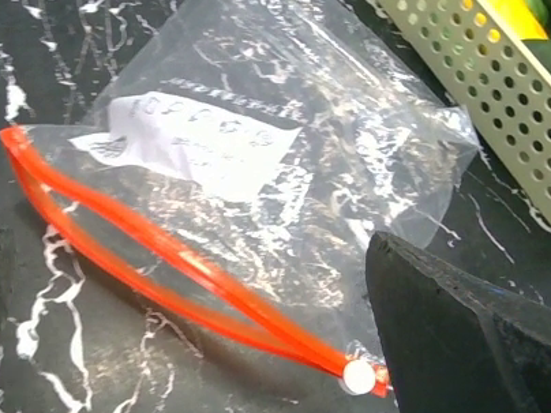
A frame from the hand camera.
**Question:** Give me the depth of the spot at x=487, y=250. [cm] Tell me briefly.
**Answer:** The depth of the spot at x=487, y=250 is 42.1 cm.

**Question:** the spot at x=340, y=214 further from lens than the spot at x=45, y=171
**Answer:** yes

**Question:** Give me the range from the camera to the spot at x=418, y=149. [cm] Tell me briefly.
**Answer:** The distance from the camera to the spot at x=418, y=149 is 41.1 cm.

